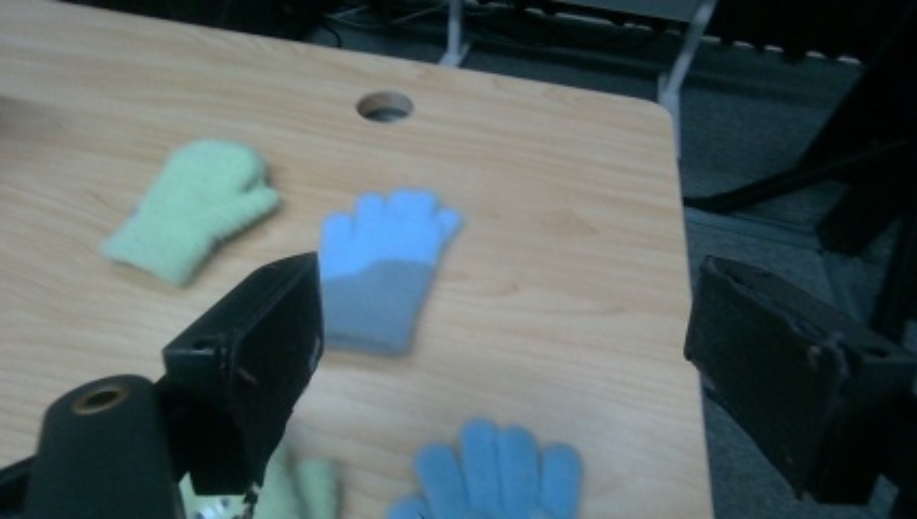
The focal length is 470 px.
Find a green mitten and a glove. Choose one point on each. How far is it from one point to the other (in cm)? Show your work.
Green mitten: pixel (208, 197), depth ≈ 30.1 cm
Glove: pixel (500, 487), depth ≈ 20.7 cm
Difference across the image ≈ 22.7 cm
Depth difference = 30.1 - 20.7 = 9.4 cm
Distance = √(difference across the image² + depth difference²) = √(22.7² + 9.4²) = 24.6 cm
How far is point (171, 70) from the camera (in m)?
0.43
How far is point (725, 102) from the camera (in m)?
1.58
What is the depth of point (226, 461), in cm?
6.5
